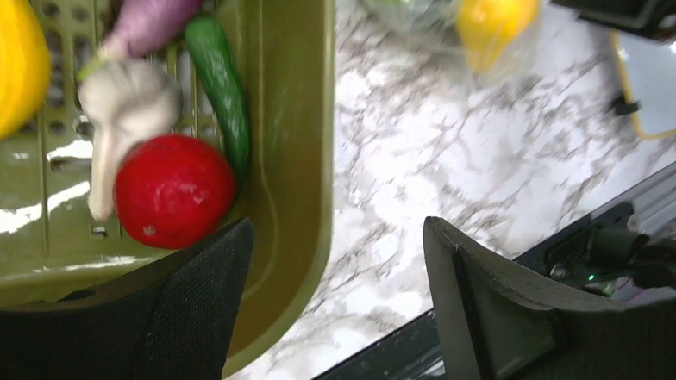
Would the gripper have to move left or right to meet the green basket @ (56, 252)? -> Left.
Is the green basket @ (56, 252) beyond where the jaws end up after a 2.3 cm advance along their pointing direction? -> Yes.
